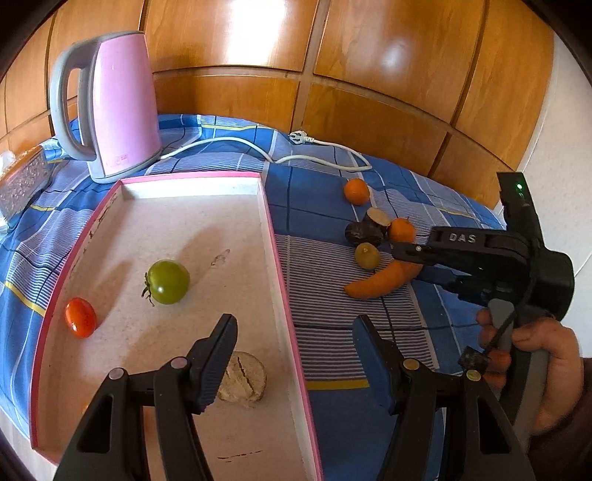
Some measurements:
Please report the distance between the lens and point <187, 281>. approx. 0.149 m
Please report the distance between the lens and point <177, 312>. approx. 0.149 m
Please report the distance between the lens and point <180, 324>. approx. 0.143 m
